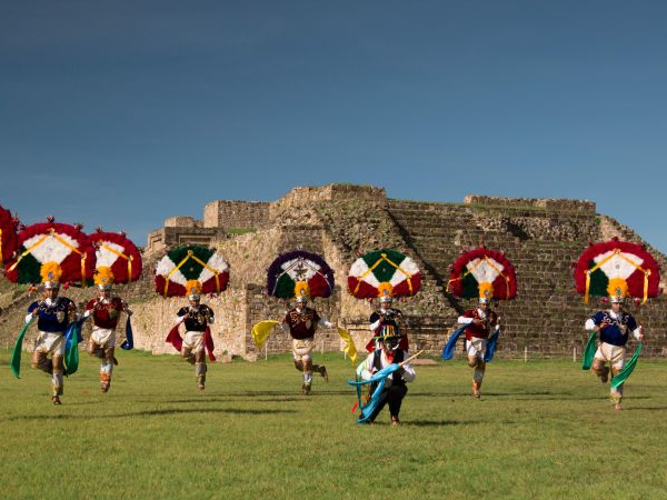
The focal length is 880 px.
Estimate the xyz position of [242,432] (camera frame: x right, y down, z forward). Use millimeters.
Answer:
(-1018, 2056, 9892)

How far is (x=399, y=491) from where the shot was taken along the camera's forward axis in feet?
21.9

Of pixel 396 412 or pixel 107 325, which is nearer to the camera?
pixel 396 412

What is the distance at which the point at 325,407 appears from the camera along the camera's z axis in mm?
13140

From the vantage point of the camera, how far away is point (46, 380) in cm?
1887

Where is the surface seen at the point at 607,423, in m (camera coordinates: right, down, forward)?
(3.51, 2.23, 11.31)

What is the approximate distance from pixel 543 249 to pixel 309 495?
3034 centimetres

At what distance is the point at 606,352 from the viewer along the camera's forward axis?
45.1 ft

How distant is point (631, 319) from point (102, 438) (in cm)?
839

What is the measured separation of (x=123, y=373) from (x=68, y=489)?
15253 mm

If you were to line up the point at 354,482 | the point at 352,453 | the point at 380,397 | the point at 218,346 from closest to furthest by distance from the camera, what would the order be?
the point at 354,482 → the point at 352,453 → the point at 380,397 → the point at 218,346

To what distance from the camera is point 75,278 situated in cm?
1408

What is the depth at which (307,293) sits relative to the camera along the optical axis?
16.2m

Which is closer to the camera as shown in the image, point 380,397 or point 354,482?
point 354,482

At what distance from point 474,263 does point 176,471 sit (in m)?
9.40

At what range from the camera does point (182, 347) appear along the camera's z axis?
1670cm

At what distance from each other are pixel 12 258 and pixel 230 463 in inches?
257

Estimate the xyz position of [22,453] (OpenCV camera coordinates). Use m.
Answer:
(-2.91, 1.91, 8.24)

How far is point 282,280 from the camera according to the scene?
16.4m

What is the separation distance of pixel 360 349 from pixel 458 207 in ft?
37.2

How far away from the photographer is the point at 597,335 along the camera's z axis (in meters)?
14.0

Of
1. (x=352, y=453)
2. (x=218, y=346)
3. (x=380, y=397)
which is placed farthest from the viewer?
(x=218, y=346)
